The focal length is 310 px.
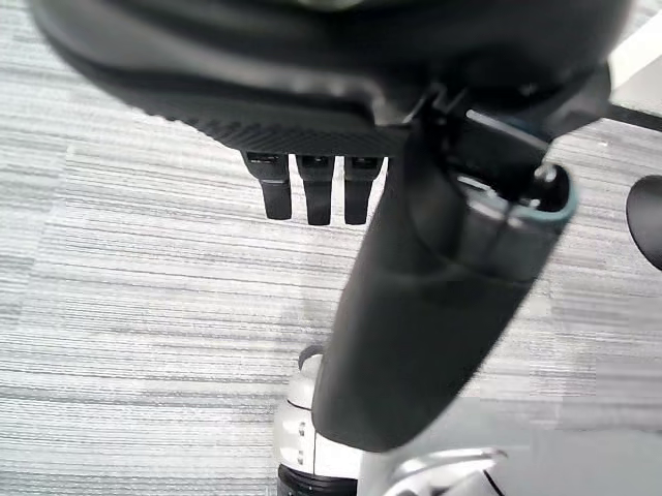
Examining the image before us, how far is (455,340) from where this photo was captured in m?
0.064

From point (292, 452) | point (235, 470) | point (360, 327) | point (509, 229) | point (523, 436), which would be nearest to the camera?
point (509, 229)

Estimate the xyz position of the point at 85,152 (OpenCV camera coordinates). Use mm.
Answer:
(-420, -173, 504)

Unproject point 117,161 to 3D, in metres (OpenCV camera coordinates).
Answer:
(-0.372, -0.160, 0.510)

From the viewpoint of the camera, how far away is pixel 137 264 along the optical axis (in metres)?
0.493

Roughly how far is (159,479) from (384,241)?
1.908 ft

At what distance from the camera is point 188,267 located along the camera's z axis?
1.654 feet

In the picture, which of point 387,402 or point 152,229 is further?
point 152,229

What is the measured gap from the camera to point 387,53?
4.4cm

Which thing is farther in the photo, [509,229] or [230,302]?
[230,302]

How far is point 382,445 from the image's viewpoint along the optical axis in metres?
0.091

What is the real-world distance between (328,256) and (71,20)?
0.497 metres

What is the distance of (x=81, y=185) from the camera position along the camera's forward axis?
496mm

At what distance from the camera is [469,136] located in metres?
0.052

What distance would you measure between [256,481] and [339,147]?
1.812 feet

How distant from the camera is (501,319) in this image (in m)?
0.060

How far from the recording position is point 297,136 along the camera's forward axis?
0.207ft

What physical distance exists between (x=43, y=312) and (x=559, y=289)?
0.879m

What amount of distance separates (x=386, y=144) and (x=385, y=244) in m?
0.020

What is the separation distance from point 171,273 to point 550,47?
1.813 feet

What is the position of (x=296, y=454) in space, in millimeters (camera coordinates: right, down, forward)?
(-46, 180, 291)

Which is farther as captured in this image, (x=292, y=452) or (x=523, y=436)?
(x=292, y=452)

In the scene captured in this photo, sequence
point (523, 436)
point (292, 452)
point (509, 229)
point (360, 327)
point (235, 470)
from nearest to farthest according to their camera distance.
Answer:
point (509, 229)
point (360, 327)
point (523, 436)
point (292, 452)
point (235, 470)
